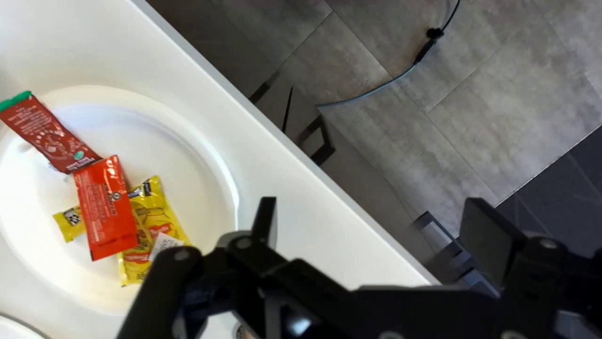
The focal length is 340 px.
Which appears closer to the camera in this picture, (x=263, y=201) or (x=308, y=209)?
(x=263, y=201)

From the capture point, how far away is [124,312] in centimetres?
34.4

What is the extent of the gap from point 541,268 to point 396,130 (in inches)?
44.90

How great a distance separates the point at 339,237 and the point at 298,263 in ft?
0.830

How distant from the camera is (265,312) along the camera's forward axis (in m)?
0.098

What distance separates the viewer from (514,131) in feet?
3.944

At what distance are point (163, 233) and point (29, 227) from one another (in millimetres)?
121

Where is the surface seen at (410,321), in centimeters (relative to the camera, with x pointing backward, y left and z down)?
(-8.3, -2.6, 3.6)

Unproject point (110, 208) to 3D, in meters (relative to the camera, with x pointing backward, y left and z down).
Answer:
(-0.302, 0.169, 0.033)

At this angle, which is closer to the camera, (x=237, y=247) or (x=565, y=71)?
(x=237, y=247)

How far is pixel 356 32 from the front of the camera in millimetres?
1088

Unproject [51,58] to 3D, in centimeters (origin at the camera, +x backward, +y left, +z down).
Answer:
(-28.2, 20.5, -9.1)

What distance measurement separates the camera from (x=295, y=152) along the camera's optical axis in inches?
12.61

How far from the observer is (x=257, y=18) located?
1.068 meters

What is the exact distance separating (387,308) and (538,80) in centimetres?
134.5

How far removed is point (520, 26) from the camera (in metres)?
1.087

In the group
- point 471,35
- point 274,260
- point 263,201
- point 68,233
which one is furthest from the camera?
point 471,35

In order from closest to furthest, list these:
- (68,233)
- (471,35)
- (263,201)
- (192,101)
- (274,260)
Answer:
1. (274,260)
2. (263,201)
3. (192,101)
4. (68,233)
5. (471,35)

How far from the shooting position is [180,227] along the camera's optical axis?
0.331 metres

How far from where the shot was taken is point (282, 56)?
3.629 feet

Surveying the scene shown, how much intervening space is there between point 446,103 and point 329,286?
3.958 feet

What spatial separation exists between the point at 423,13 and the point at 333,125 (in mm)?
442

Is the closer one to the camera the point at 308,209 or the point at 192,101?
the point at 192,101
